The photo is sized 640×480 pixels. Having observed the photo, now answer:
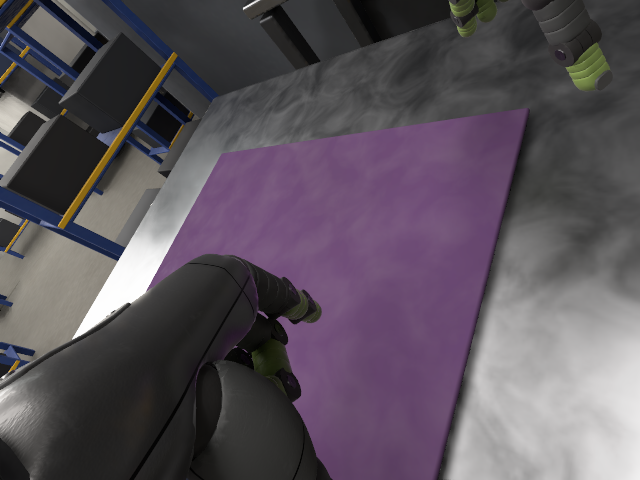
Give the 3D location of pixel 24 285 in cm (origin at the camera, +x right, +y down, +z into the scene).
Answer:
(-319.8, 49.2, 402.1)

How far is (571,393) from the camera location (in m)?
0.24

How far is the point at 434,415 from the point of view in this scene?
269mm

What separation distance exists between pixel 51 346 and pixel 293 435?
347.8 cm

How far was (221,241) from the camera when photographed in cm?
55.0

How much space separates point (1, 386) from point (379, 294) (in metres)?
0.30

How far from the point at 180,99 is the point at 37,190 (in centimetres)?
116.3

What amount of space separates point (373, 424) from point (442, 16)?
1360 millimetres

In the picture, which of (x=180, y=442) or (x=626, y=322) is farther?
(x=626, y=322)

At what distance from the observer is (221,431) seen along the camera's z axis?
0.09 metres

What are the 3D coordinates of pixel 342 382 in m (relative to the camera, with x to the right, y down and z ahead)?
(0.020, 0.124, 0.325)

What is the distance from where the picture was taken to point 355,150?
468mm

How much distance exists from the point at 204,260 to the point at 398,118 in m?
0.39

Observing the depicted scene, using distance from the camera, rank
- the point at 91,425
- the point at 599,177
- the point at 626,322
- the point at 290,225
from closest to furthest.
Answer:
the point at 91,425 → the point at 626,322 → the point at 599,177 → the point at 290,225

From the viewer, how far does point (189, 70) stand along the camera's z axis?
1.82 metres

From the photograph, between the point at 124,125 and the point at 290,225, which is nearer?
the point at 290,225

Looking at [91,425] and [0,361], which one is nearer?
[91,425]

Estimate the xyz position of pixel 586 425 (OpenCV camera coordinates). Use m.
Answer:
(0.162, 0.113, 0.226)

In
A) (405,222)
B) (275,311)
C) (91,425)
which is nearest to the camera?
(91,425)

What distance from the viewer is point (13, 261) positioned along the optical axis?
190.67 inches

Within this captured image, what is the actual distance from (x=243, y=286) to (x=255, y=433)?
5.0 centimetres

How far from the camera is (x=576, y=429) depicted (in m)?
0.23

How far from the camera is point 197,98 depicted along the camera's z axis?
2.30m
